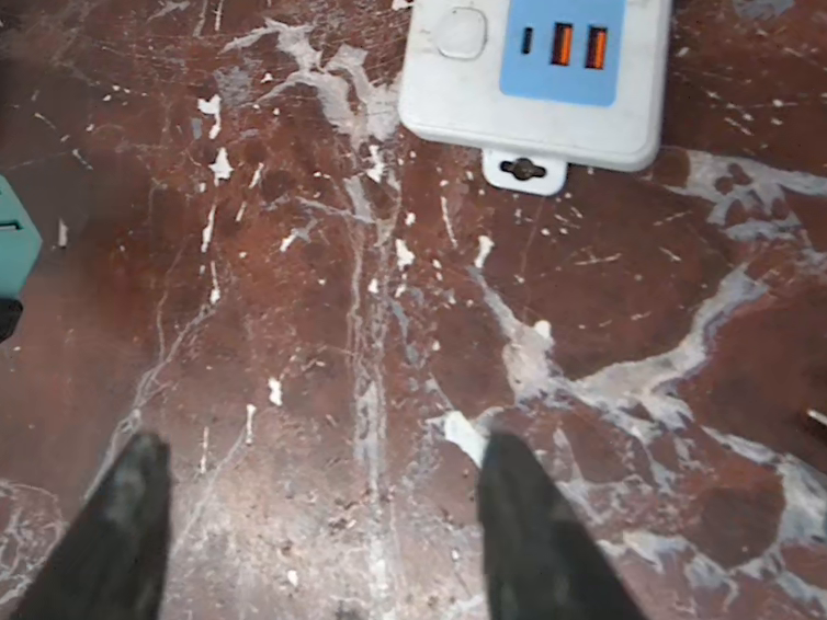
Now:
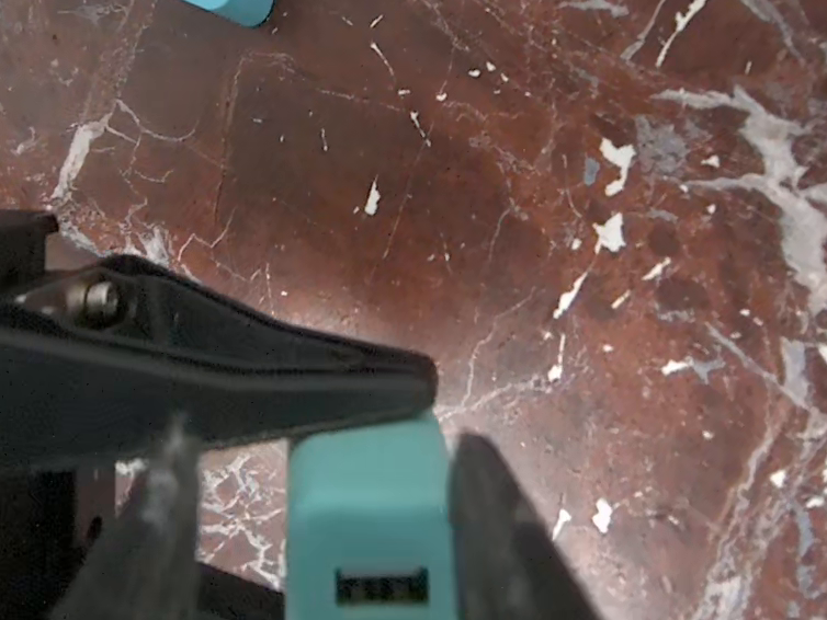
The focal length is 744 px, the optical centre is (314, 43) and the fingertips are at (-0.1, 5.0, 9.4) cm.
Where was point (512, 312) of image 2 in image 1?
[175, 265]
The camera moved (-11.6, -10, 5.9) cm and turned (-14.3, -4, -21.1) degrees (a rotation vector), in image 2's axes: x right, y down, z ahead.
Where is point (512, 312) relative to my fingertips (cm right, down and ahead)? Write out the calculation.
In image 1: (175, 265)
Lens distortion: small
Corrected for the turn = (175, 265) rotated by (14.3, 4, 21.1) degrees = (197, 24)
Shift in x = 197 - 512 = -315 px
Pixels from centre = 197 - 314 = -117 px
Depth = (focal length * move right - pixels from centre * move ahead) / shift = (744 * (-11.6) - (-117) * 5.9) / (-315) = (-8630.4 - (-690.3)) / (-315) = -7940.1 / (-315) = 25.2 cm
Right of the camera ≈ 6.7 cm
Down from the camera ≈ 8.6 cm
Offset = (right, down, depth) - fingertips = (6.7, 8.6, 25.2) - (-0.1, 5.0, 9.4) = (6.8, 3.6, 15.8) cm
Between the fingers? no
